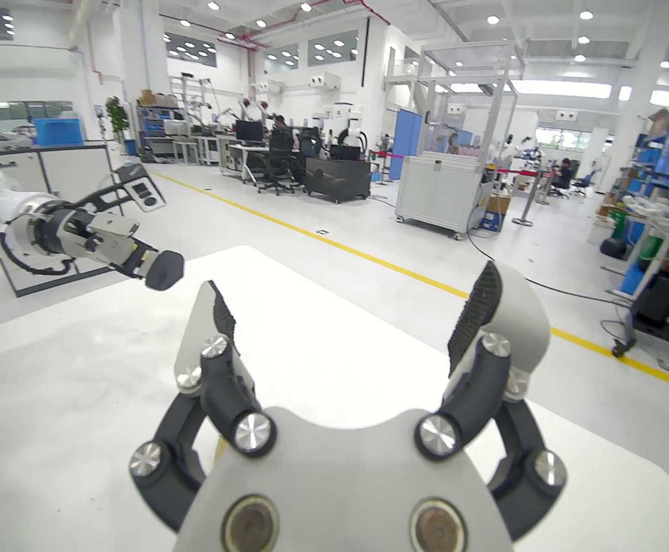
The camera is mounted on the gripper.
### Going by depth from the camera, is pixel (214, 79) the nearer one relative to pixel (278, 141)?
Nope.

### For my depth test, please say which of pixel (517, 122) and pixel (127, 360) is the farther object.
Pixel (517, 122).

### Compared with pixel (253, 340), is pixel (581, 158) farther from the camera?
Yep.

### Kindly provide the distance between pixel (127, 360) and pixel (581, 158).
Approx. 794 centimeters.

